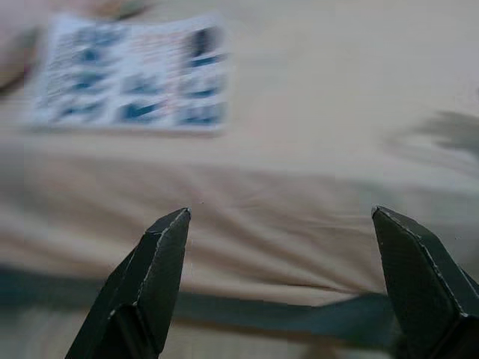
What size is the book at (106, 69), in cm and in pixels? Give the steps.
True span: about 22.0 cm
Edges: (35, 68), (228, 73)
Span in the image = sqrt((228 - 35)^2 + (73 - 68)^2) = 193 px
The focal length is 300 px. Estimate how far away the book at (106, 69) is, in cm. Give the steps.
Depth = focal length * true span / span in the image = 300 * 22.0 / 193 = 34.2 cm
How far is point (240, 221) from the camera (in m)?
0.288
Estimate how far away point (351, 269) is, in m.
0.311
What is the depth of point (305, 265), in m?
0.311
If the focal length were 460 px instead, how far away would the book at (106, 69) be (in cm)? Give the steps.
Depth = focal length * true span / span in the image = 460 * 22.0 / 193 = 52.4 cm
